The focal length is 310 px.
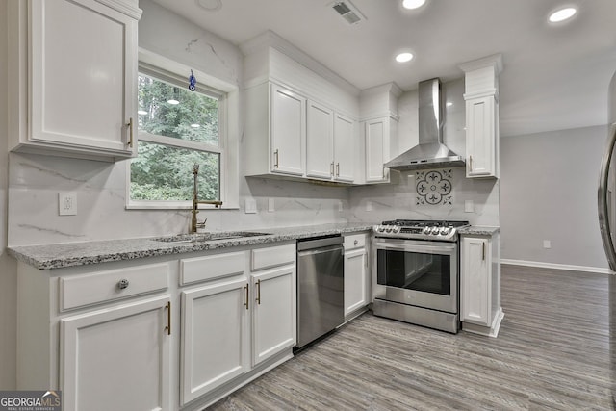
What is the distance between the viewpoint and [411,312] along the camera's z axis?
3049mm

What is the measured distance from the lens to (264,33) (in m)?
2.57

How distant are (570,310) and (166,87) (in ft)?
15.3

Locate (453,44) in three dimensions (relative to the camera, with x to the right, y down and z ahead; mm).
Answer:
(1308, -1442, 2781)

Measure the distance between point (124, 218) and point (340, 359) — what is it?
1.82m

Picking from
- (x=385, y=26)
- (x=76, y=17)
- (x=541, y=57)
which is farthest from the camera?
(x=541, y=57)

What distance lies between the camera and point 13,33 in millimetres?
1491

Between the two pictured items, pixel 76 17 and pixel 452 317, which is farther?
pixel 452 317

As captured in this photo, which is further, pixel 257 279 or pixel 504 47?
pixel 504 47

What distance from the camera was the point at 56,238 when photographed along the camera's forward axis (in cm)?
170

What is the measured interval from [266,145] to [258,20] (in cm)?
96

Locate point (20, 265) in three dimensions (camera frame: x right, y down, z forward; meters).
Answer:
(-1.42, 0.30, 1.54)

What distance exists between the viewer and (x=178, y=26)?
2.32 m

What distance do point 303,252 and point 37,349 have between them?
1588 mm

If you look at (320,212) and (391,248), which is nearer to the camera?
(391,248)

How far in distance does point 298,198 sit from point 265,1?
1.85m

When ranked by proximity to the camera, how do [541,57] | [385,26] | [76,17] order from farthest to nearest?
[541,57] > [385,26] > [76,17]

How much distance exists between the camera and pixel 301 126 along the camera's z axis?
300cm

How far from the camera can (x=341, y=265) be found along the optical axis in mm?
2818

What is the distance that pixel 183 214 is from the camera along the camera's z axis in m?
2.31

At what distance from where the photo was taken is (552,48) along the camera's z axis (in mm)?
2840

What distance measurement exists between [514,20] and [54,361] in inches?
138

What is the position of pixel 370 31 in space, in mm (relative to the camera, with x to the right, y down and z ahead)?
(513, -1441, 2564)
